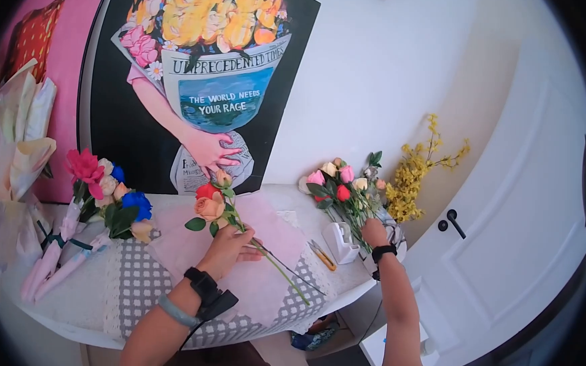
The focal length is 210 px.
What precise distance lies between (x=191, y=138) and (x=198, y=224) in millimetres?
202

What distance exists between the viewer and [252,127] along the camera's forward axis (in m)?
0.46

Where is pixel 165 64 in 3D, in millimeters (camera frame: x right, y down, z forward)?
(-245, -231, 294)

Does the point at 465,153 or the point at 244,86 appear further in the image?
the point at 465,153

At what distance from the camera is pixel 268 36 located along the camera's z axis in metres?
0.35

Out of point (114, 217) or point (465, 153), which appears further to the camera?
point (465, 153)

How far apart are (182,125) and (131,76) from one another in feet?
0.54

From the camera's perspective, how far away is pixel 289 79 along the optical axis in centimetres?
43.0

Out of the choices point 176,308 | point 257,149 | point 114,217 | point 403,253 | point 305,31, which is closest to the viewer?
point 176,308

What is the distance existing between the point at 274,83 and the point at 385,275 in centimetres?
48.9

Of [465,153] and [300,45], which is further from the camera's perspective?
[465,153]

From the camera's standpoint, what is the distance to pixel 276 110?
0.46 meters

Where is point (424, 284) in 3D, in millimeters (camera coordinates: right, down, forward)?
(636, 483, 747)

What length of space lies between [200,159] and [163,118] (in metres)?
0.14

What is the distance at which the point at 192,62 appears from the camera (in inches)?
12.53

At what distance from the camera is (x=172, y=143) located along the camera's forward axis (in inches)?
15.63

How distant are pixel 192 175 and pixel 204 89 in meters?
0.21

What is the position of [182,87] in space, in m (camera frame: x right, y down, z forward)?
(-0.219, -0.192, 0.337)

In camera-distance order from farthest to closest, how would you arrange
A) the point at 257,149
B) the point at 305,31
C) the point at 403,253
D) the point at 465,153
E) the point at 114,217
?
the point at 465,153 → the point at 403,253 → the point at 257,149 → the point at 305,31 → the point at 114,217

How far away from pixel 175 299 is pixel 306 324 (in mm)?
376

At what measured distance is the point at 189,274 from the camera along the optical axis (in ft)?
0.86

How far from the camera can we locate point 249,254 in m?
0.37

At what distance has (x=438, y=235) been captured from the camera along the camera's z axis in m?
0.73
